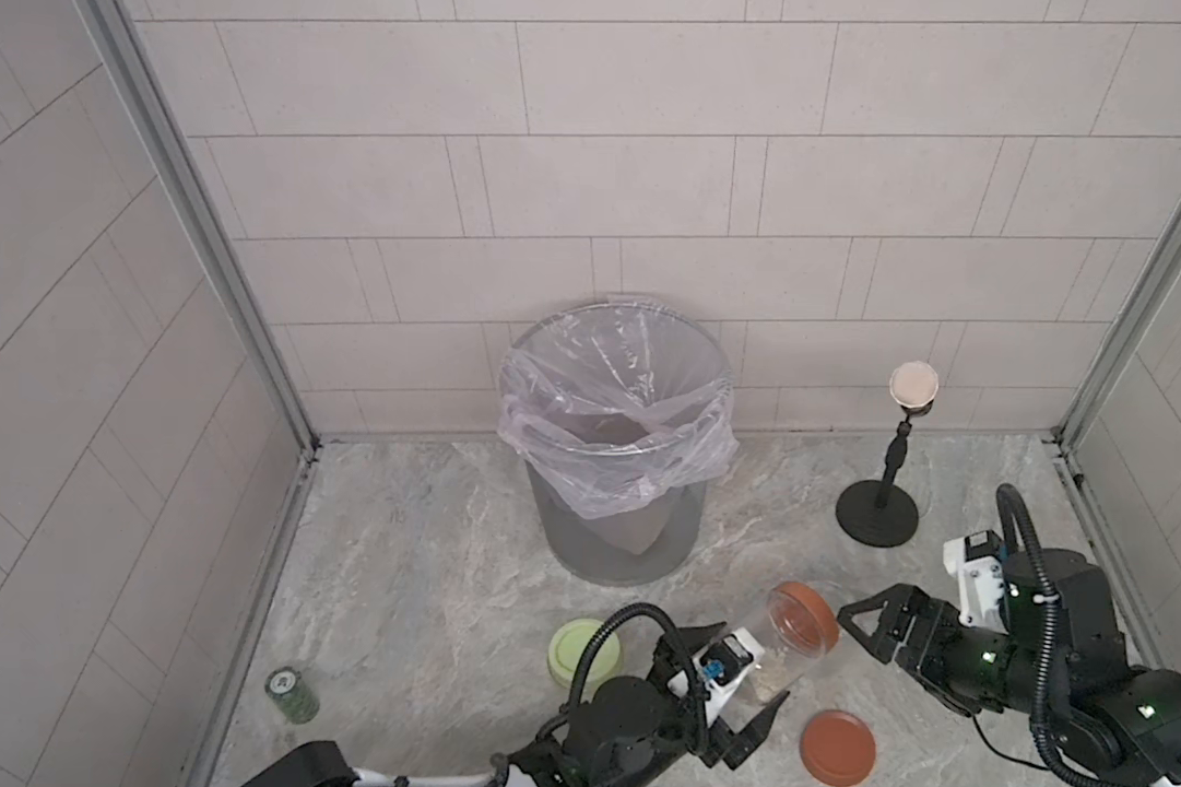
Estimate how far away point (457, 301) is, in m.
1.08
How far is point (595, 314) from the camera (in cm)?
98.7
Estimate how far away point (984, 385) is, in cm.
120.8
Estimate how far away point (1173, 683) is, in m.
0.53
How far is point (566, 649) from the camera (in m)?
0.89
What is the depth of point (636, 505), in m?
0.87
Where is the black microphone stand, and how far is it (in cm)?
(860, 502), 114.9 cm
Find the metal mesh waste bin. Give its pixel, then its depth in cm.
(574, 539), 107.3 cm
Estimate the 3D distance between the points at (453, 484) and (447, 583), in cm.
17.3
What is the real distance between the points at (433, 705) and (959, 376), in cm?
85.9
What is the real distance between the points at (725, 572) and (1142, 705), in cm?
60.2
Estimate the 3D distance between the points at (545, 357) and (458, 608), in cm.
33.8
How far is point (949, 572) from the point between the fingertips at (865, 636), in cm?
9.8
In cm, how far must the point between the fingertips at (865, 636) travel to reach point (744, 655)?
14.3
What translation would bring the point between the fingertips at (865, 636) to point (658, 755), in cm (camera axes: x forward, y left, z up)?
-6.2, 19.3, -9.1
